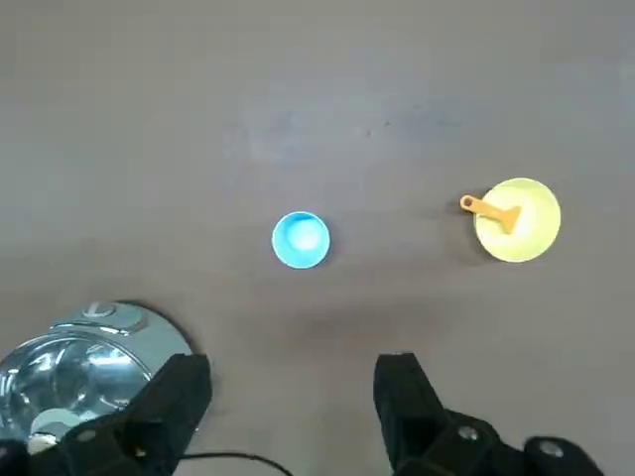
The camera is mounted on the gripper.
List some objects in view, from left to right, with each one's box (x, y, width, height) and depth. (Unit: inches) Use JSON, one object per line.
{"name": "silver kitchen appliance", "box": [0, 302, 191, 148], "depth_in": 21.1}
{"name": "blue cup", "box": [272, 211, 58, 58], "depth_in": 22.9}
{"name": "orange spatula", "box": [459, 195, 62, 39], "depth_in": 22.1}
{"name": "yellow bowl", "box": [474, 178, 87, 85], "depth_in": 22.3}

